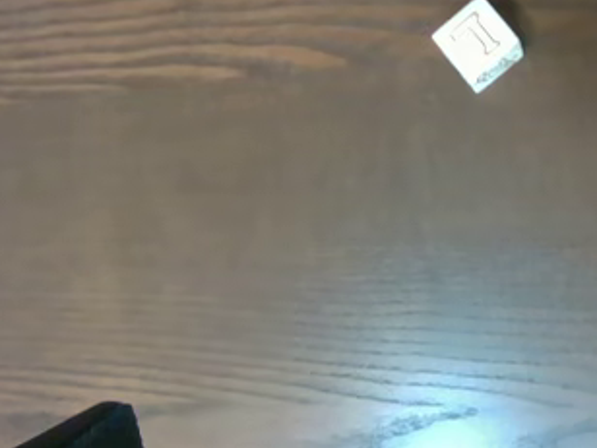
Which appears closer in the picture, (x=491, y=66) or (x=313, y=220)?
(x=491, y=66)

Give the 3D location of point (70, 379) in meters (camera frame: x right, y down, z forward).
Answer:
(-0.131, 0.091, 0.404)

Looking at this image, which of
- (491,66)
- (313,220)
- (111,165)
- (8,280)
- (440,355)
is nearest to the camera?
(491,66)

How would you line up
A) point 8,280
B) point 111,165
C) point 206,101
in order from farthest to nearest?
1. point 8,280
2. point 111,165
3. point 206,101

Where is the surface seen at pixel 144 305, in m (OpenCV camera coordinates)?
(-0.085, 0.046, 0.384)

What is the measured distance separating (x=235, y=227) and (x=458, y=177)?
127mm

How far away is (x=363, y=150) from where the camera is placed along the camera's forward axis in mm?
330

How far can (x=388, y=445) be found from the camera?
0.326m

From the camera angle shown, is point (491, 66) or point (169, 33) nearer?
point (491, 66)

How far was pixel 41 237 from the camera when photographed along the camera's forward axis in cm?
41.2

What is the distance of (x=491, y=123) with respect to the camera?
30.3cm

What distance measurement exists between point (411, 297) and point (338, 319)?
0.042 meters

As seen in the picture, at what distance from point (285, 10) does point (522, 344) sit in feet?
0.709

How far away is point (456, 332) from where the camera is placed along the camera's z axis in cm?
31.1

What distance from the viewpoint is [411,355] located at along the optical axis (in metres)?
0.321

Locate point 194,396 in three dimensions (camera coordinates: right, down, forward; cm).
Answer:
(-5.5, 9.7, 37.1)

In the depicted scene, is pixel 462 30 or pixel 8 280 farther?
pixel 8 280

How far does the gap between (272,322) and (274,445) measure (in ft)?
0.218

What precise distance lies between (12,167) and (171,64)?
0.402 ft

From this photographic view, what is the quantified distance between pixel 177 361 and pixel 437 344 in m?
0.150

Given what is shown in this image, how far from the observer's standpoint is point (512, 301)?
0.299 m

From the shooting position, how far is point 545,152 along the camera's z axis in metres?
0.292

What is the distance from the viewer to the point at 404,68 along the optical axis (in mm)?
321
